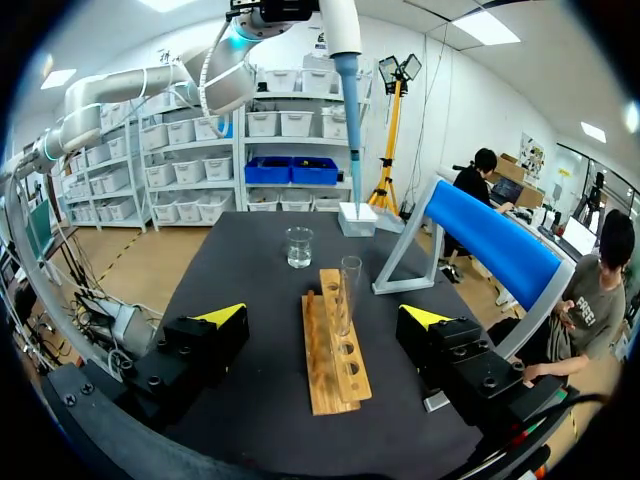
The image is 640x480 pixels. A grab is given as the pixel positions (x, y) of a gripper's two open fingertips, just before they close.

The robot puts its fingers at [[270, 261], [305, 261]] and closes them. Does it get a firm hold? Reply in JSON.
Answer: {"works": false, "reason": "misses"}

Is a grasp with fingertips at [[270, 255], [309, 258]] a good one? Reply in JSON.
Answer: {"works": false, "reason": "misses"}

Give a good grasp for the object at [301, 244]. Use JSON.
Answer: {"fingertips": [[283, 251], [316, 250]]}

